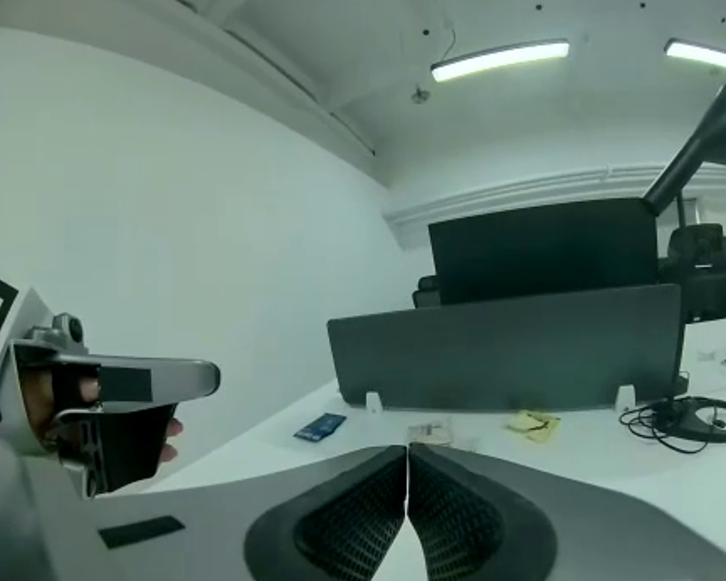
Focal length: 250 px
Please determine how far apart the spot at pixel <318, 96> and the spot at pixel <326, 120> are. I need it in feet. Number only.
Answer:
0.9
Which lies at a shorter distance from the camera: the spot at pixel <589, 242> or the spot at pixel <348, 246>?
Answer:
spot at pixel <589, 242>
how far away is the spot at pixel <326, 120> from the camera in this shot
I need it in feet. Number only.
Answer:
9.0
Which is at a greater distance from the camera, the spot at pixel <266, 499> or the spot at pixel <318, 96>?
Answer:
spot at pixel <318, 96>
